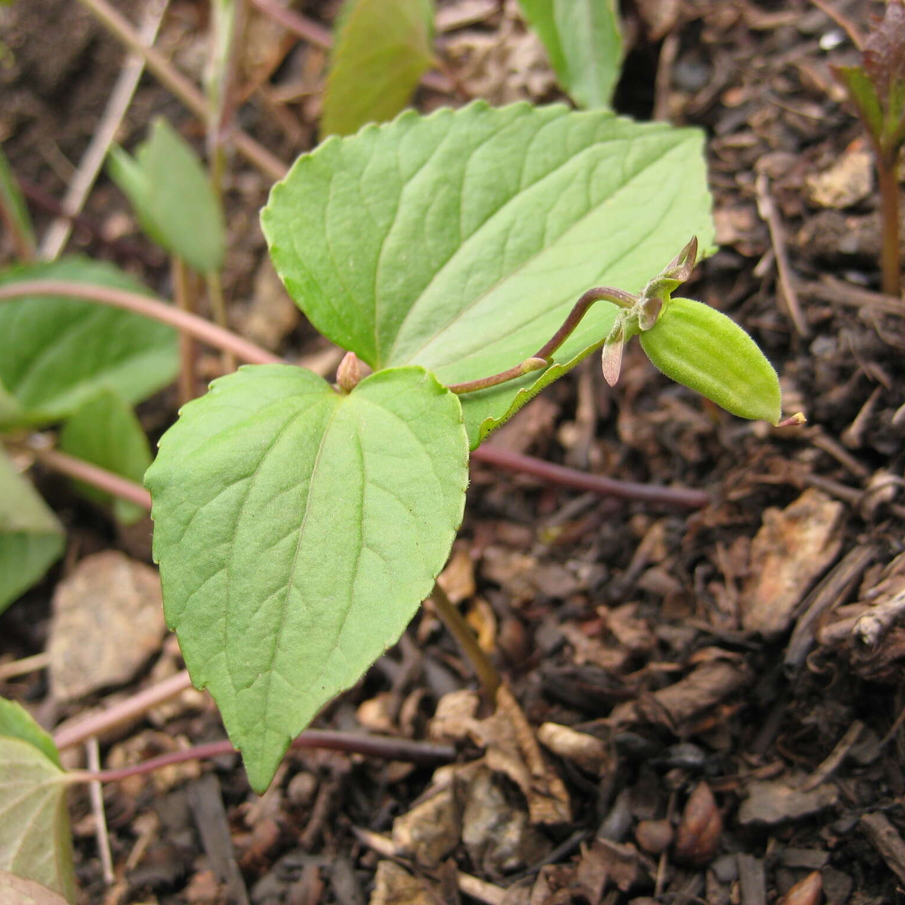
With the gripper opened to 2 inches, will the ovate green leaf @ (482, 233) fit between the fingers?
yes
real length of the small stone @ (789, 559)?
Somewhere around 0.5 inches.
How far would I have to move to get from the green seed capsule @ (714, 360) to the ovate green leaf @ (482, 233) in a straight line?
My estimate is 0.9 inches.
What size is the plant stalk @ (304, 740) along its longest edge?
It comes to about 1.2 inches.
